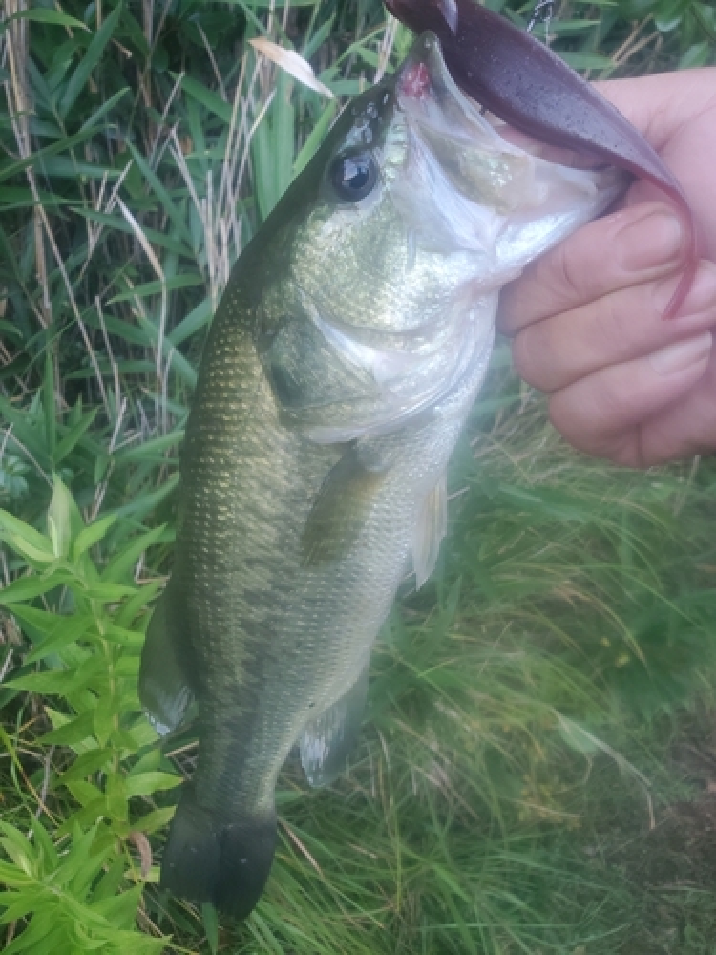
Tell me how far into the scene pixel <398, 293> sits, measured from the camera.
41.8 cm
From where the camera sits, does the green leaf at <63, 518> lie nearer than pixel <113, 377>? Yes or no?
yes
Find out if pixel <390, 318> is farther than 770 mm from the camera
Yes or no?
no
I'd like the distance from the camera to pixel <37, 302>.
66.6 cm
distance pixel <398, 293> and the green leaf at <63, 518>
14.8 cm
